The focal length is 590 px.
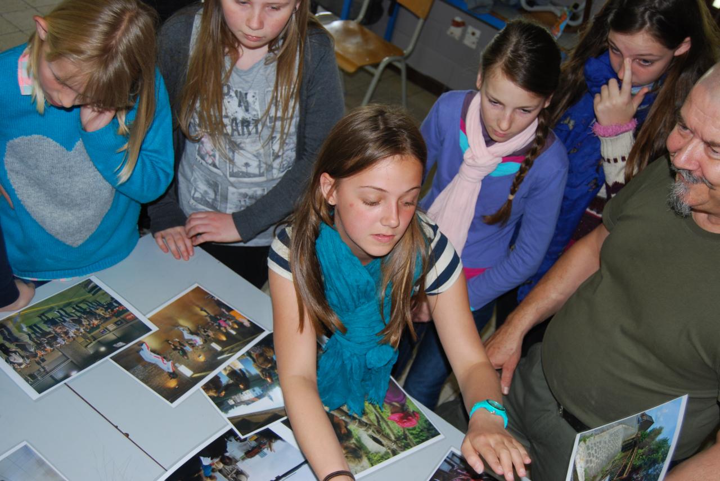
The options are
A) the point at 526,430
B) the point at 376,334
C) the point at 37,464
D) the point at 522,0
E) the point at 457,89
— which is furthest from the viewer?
the point at 457,89

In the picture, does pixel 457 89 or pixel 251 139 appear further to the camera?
pixel 457 89

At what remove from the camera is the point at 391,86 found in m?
4.92

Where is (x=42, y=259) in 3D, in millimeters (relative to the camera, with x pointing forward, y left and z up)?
(1561, 835, -51)

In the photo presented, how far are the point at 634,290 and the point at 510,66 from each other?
682 mm

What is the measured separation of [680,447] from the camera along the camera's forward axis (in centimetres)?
152

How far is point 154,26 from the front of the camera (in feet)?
5.35

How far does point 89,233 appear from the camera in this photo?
5.19 ft

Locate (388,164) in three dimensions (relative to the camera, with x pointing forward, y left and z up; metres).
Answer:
(1.31, -0.06, 0.17)

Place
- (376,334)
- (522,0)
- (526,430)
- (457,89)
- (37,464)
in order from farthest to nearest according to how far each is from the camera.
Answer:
1. (457,89)
2. (522,0)
3. (526,430)
4. (376,334)
5. (37,464)

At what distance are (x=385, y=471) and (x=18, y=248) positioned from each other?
3.59 ft

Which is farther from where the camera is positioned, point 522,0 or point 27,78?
point 522,0

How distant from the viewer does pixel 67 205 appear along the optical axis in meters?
1.52

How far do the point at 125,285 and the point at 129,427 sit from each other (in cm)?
44

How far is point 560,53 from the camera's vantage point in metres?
1.70

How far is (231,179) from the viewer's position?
1804 millimetres

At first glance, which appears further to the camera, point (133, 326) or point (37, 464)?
point (133, 326)

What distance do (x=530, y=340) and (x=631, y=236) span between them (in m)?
0.71

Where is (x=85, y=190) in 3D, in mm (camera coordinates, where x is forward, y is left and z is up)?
(1519, 703, 127)

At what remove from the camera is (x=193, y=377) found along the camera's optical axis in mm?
1461

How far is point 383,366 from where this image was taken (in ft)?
4.98

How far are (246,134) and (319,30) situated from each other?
1.21ft

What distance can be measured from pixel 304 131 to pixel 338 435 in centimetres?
88
